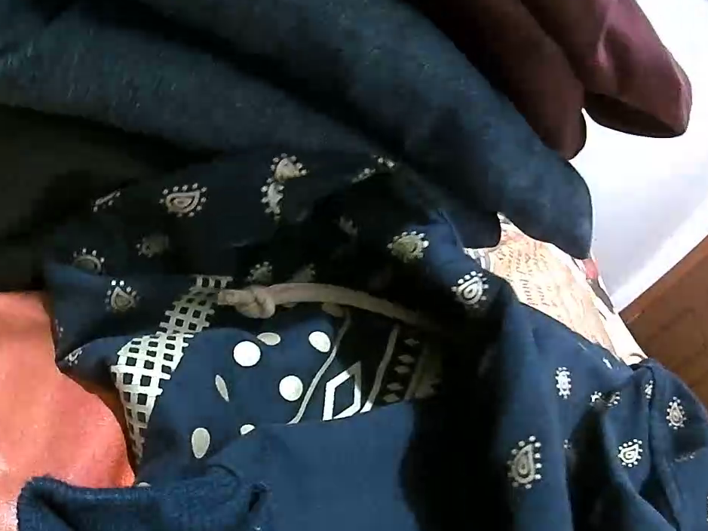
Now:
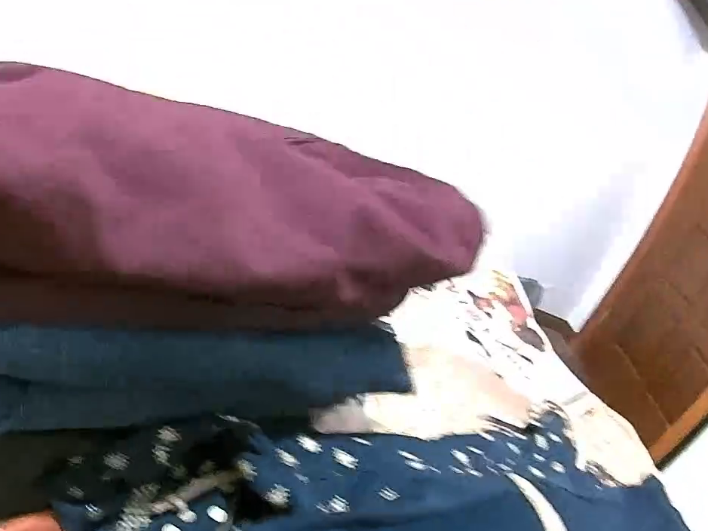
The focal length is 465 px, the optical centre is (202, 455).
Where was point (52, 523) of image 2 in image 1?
[38, 311]
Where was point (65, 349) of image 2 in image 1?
out of view
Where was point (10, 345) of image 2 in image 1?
out of view
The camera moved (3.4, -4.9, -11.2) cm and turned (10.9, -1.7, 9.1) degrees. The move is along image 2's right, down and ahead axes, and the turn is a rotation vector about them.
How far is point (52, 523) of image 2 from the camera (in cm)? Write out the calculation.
Same point in image 1: (38, 311)
Lens distortion: too large to triangulate
Estimated depth ~ 24.8 cm
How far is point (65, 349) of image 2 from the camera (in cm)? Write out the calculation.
Same point in image 1: out of view, so can't triangulate
Estimated depth ~ 16.4 cm
